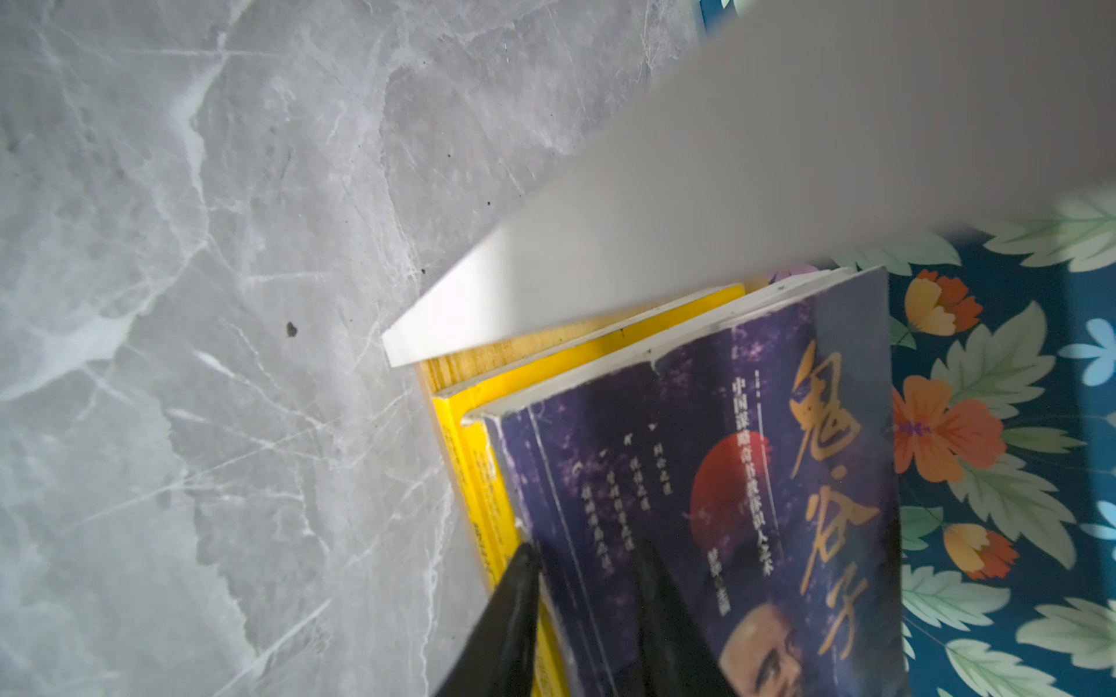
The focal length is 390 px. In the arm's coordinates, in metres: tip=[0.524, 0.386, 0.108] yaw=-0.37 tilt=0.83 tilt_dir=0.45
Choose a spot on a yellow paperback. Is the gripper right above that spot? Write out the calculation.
Yellow paperback: pixel (476, 482)
Spot straight below the gripper: (578, 560)
Offset right in the image ~ -0.014 m
Offset up in the image ~ 0.014 m
Image right, in the arm's axes = (cos(yaw), sin(yaw)) = (cos(-0.37), sin(-0.37)) = (0.932, -0.362)
Image up, in the arm's axes = (-sin(yaw), cos(yaw)) = (0.362, 0.932)
Move = offset right * image right + offset up * image up = -0.014 * (0.932, -0.362) + 0.014 * (0.362, 0.932) = (-0.008, 0.018) m
Goal = tip + move = (0.524, 0.386) + (-0.008, 0.018) = (0.516, 0.404) m
Length of the move = sqrt((-0.008)**2 + 0.018**2) = 0.01970 m
Lined up (within 0.02 m)? 0.01970 < 0.02, so yes
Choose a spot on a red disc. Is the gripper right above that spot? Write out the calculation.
Red disc: pixel (730, 486)
Spot straight below the gripper: (578, 560)
Offset right in the image ~ 0.051 m
Offset up in the image ~ 0.011 m
Image right, in the arm's axes = (cos(yaw), sin(yaw)) = (cos(-0.37), sin(-0.37)) = (0.932, -0.362)
Image up, in the arm's axes = (-sin(yaw), cos(yaw)) = (0.362, 0.932)
Move = offset right * image right + offset up * image up = 0.051 * (0.932, -0.362) + 0.011 * (0.362, 0.932) = (0.052, -0.008) m
Goal = tip + move = (0.524, 0.386) + (0.052, -0.008) = (0.576, 0.378) m
Length of the move = sqrt(0.052**2 + (-0.008)**2) = 0.053 m
Lined up (within 0.02 m)? 0.053 >= 0.02, so no
